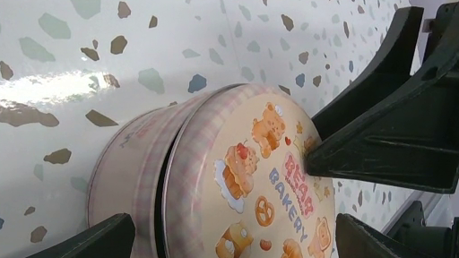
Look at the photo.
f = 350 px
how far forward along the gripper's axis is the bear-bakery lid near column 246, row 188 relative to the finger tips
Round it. 2 cm
